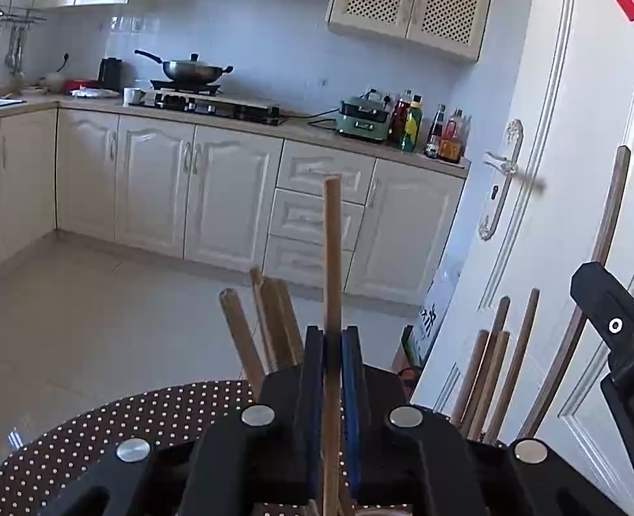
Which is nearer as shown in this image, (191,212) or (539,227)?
(539,227)

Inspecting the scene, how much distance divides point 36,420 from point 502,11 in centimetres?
237.1

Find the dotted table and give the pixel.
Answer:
[65, 456]

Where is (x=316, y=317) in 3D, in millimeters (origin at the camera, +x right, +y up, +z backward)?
(-5, -265, -1795)

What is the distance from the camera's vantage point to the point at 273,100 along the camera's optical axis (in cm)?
204.9

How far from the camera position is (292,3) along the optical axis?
1.830 metres

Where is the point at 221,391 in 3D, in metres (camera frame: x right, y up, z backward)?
(-0.097, -0.135, -0.386)

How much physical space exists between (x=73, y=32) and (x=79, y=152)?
979 millimetres

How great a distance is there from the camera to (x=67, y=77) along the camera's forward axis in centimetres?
201.5

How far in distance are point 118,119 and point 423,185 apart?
4.651 feet

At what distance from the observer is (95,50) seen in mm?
1956

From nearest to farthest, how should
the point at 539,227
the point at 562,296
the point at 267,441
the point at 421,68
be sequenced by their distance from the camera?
the point at 267,441, the point at 562,296, the point at 539,227, the point at 421,68

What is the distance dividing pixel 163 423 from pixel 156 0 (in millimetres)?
2339

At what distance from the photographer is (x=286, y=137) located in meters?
1.635

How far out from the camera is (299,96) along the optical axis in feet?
6.696

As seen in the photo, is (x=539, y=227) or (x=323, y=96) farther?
(x=323, y=96)

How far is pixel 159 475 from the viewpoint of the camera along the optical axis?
68 mm

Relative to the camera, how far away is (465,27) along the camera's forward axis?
63.53 inches
